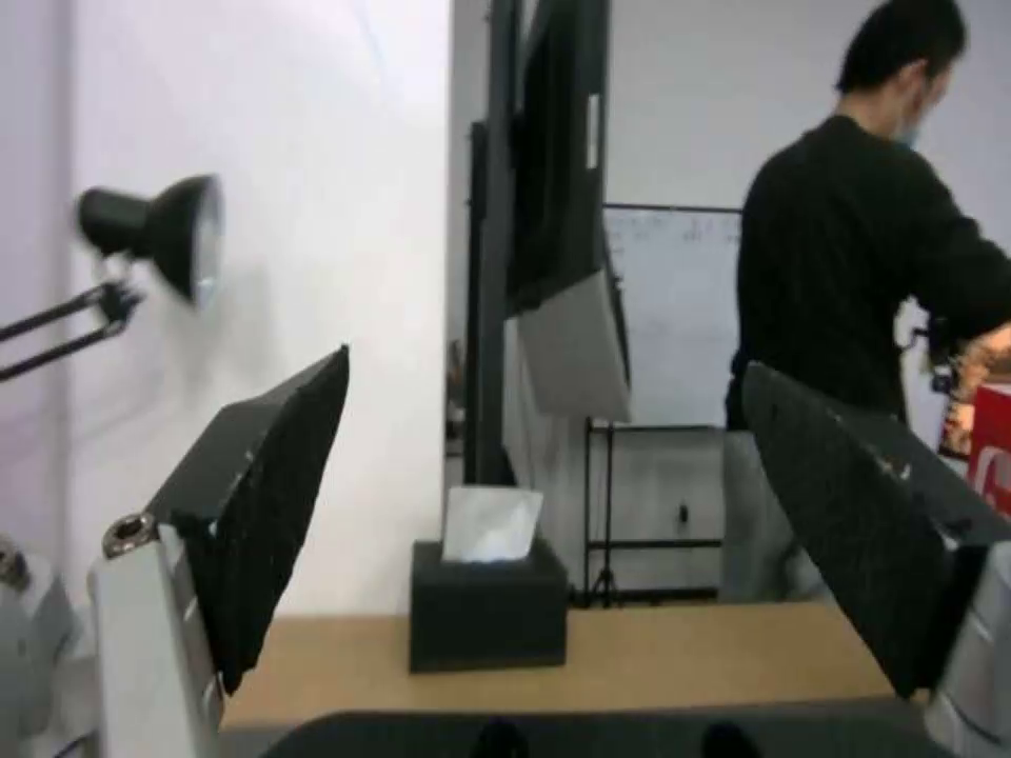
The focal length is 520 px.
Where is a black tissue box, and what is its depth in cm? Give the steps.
Pixel: (479, 614)
Edges: (411, 607), (567, 603)
Size in pixels = √((567 - 411)² + (607 - 603)²) = 156 px
Physical size ≈ 19.5 cm
Distance = focal length × physical size / size in pixels = 520 × 19.5 / 156 = 65.0 cm
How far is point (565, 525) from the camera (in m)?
3.150
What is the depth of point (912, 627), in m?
0.079
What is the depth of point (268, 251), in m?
0.764
